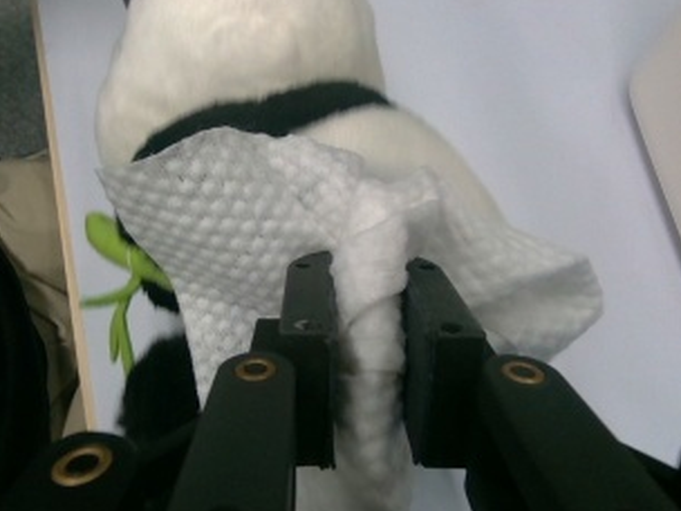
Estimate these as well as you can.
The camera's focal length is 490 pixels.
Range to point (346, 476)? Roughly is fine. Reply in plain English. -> In camera coordinates, point (346, 476) has a depth of 3 inches.
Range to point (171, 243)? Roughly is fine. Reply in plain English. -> In camera coordinates, point (171, 243) has a depth of 5 inches.
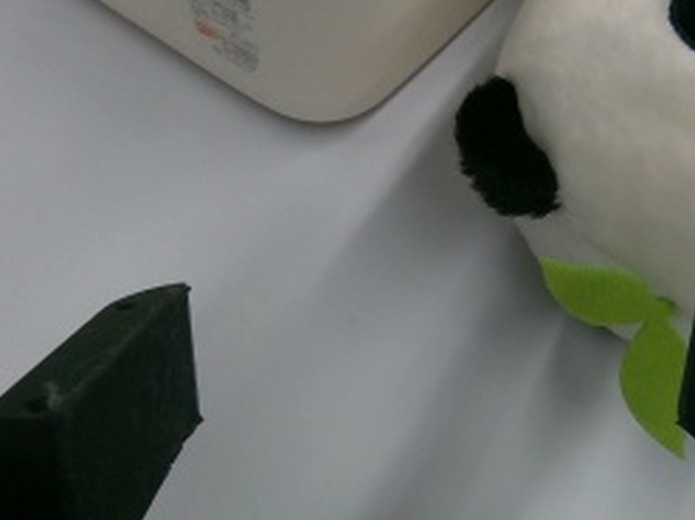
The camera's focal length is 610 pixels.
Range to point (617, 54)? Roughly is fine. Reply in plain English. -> In camera coordinates, point (617, 54) has a depth of 5 inches.
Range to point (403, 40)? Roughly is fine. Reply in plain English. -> In camera coordinates, point (403, 40) has a depth of 8 inches.
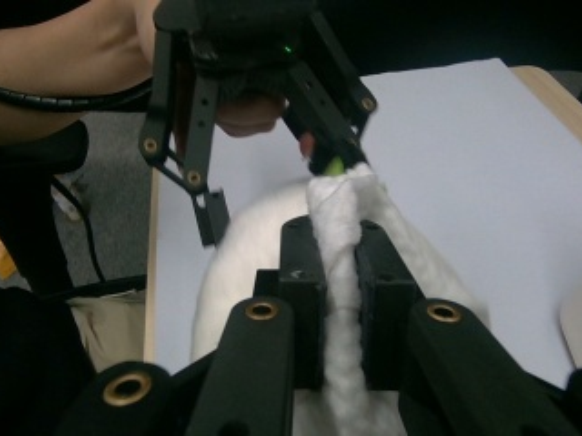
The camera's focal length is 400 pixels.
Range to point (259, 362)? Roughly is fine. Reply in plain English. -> In camera coordinates, point (259, 362) has a depth of 2 inches.
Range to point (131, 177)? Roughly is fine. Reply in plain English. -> In camera coordinates, point (131, 177) has a depth of 55 inches.
